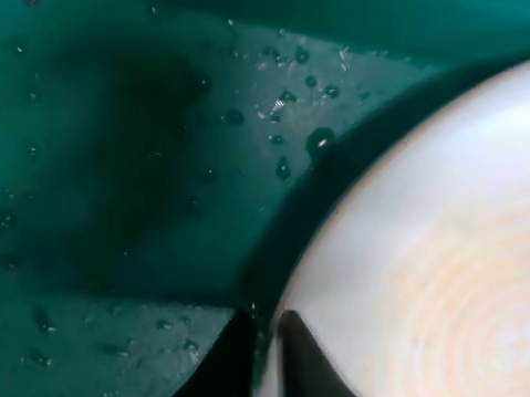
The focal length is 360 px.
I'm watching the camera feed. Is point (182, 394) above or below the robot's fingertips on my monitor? below
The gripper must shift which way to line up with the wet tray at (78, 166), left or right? left
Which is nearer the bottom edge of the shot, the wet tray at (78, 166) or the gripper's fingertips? the gripper's fingertips
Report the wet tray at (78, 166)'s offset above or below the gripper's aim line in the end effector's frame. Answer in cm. 4.1 up
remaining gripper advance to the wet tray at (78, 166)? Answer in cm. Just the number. 1.2
